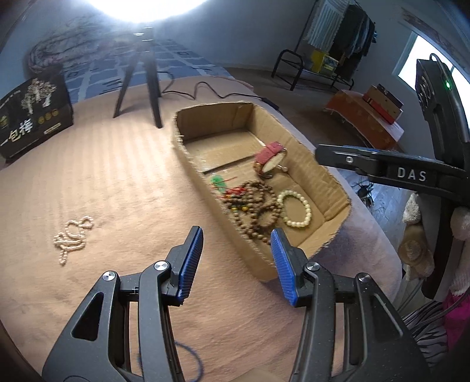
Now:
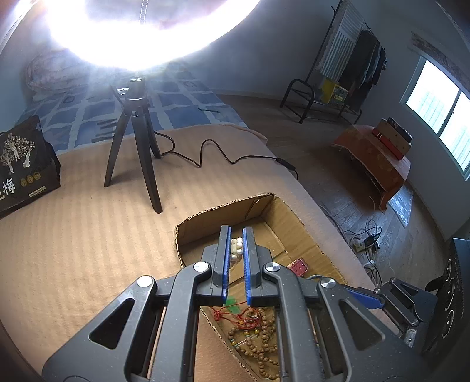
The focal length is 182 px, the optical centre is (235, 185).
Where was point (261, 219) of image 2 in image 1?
[246, 129]
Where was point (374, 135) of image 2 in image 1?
[365, 101]
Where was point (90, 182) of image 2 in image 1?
[100, 116]
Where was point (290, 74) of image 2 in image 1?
[279, 46]
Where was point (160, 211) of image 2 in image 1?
[161, 126]
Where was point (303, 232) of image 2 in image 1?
[280, 129]
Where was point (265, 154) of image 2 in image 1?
[250, 94]
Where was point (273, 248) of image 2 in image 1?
[257, 148]
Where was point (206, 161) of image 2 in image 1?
[200, 96]
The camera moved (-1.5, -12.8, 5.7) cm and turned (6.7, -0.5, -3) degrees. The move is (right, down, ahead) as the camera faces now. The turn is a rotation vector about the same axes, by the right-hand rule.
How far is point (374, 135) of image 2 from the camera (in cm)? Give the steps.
Match in image 1: (365, 101)
Lens distortion: too large to triangulate
Depth ≈ 130.4 cm
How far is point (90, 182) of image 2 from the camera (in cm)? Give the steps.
Match in image 1: (100, 116)
Lens distortion: too large to triangulate
Depth ≈ 26.2 cm
